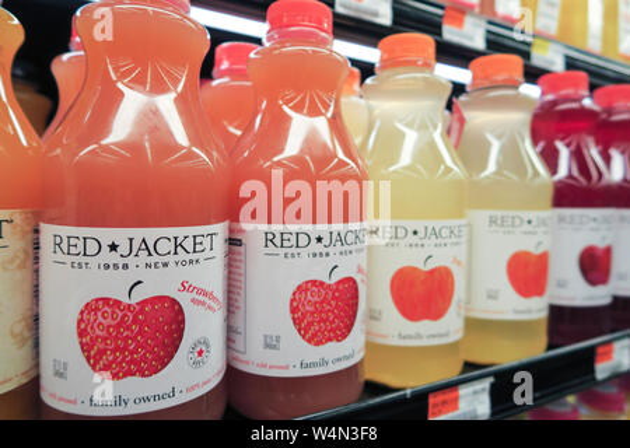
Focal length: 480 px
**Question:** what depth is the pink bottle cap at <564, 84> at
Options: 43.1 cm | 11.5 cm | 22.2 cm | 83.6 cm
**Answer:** 43.1 cm

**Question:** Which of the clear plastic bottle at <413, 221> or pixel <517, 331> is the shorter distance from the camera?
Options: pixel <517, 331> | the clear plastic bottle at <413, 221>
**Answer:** the clear plastic bottle at <413, 221>

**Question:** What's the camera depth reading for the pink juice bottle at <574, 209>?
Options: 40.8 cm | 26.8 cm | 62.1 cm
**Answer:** 40.8 cm

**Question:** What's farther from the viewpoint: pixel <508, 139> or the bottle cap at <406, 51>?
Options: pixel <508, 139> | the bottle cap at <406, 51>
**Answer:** pixel <508, 139>

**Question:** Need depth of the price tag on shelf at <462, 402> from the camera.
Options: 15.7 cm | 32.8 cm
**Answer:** 32.8 cm

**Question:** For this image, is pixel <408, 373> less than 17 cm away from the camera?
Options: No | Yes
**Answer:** No

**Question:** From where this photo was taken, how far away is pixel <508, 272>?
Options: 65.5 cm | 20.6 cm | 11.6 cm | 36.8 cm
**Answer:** 36.8 cm

